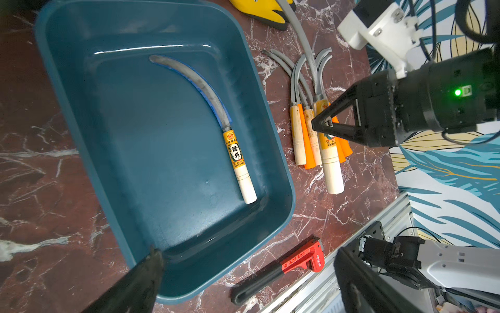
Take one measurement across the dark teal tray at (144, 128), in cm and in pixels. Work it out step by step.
Actual span ≈ 24.8 cm
Edge pixels: (84, 164), (264, 96)
Span in the image = sqrt((264 - 84)^2 + (164 - 96)^2) = 192 px
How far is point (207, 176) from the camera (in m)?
0.302
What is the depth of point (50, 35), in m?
0.180
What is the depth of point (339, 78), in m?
0.519
